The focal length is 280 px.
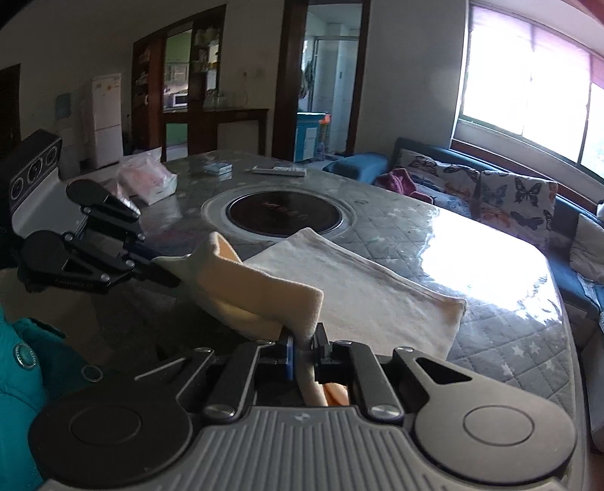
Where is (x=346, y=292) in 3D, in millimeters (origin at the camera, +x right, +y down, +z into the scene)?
(57, 40, 358)

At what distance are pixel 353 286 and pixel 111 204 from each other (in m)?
0.311

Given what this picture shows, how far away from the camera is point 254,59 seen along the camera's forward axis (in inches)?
88.47

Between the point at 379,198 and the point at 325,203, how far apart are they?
164mm

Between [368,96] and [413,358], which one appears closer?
[413,358]

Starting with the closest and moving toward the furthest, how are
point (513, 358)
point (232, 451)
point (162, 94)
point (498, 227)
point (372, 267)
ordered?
point (232, 451) < point (513, 358) < point (372, 267) < point (498, 227) < point (162, 94)

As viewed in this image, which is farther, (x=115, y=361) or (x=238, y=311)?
(x=115, y=361)

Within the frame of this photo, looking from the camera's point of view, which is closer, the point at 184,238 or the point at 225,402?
the point at 225,402

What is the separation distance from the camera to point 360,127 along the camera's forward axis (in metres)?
2.115

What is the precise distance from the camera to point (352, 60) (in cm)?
355.6

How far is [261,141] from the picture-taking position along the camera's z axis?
262.1cm

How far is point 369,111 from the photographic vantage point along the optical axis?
2015 millimetres

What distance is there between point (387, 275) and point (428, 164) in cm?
170.6

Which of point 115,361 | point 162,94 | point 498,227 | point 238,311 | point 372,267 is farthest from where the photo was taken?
point 162,94

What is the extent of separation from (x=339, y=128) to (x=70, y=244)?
15.167 feet

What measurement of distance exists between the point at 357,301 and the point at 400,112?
82.43 inches

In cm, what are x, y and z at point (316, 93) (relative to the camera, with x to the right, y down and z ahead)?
(22.9, -267.3, 392.4)

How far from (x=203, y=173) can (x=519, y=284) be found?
84.5cm

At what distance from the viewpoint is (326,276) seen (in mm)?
384

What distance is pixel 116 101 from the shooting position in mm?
2926

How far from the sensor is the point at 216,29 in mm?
2315

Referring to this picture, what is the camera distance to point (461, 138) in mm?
2178

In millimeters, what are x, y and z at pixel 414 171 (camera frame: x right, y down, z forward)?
(790, -626, 1790)
